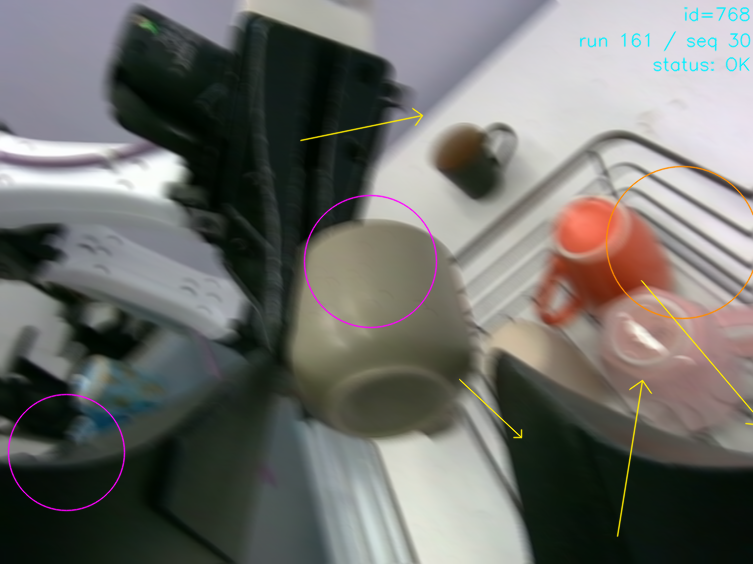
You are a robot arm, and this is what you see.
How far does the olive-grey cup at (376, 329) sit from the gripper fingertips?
25mm
